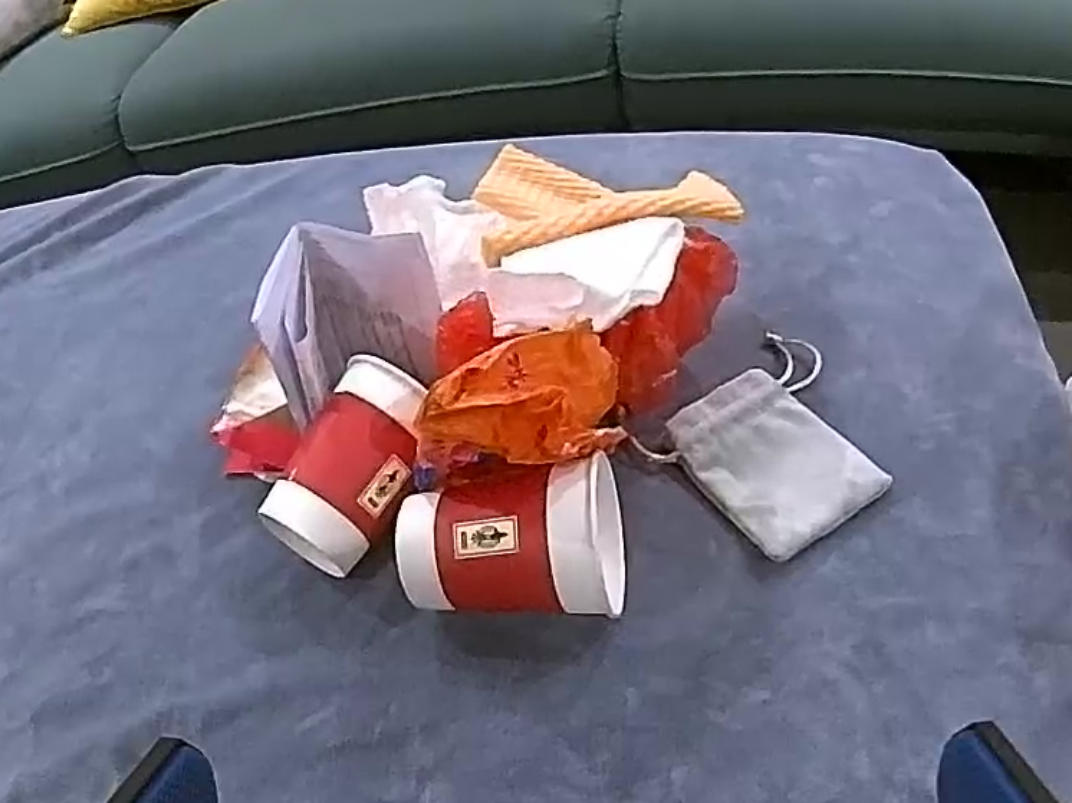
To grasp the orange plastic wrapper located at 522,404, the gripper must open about 4.9 centimeters.
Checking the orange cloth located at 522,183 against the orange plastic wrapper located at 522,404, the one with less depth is the orange plastic wrapper.
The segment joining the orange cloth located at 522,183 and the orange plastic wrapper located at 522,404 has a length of 21.9 centimeters.
